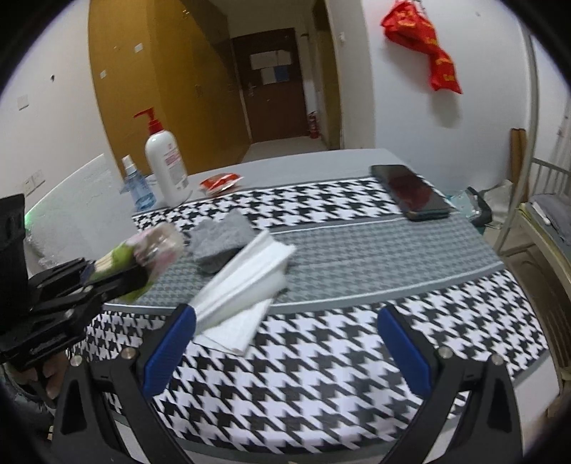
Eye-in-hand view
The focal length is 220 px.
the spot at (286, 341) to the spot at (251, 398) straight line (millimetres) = 54
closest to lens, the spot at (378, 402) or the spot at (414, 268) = spot at (378, 402)
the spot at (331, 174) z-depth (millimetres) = 379
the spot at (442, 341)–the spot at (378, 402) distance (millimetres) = 72
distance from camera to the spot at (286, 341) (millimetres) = 160
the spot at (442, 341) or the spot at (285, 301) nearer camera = spot at (442, 341)
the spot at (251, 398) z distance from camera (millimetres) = 126
